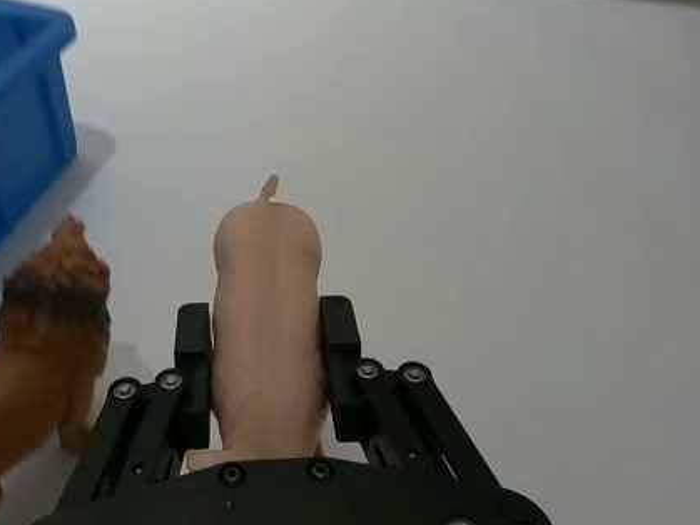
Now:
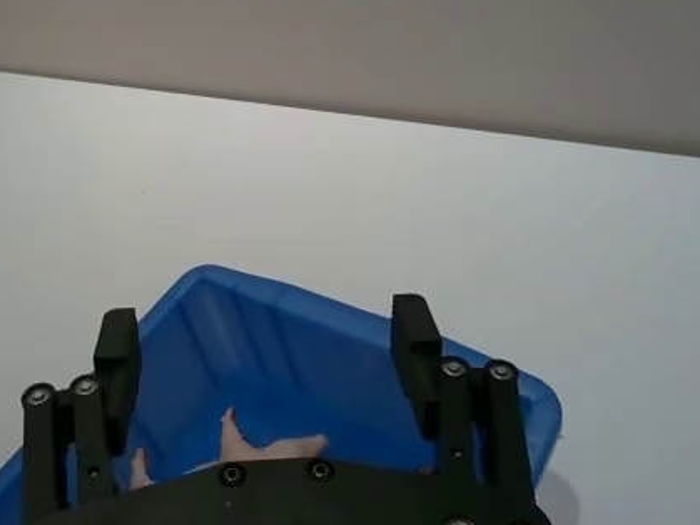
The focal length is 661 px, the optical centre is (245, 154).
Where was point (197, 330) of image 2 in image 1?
out of view
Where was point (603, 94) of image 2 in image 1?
out of view
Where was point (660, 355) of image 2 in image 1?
[203, 63]
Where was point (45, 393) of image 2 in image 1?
on the gripper
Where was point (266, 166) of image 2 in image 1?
out of view
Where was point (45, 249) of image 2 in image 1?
out of view
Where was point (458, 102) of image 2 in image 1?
out of view
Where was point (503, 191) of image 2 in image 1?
out of view
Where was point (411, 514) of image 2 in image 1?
on the gripper
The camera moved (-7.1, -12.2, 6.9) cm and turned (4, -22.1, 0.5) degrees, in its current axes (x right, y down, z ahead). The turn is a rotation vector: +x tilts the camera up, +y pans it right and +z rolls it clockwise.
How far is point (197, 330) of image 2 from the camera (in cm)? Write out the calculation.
Match in image 1: out of view, so can't triangulate
Depth: about 33.0 cm
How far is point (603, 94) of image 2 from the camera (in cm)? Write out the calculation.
Match in image 1: out of view, so can't triangulate
Depth: about 41.9 cm
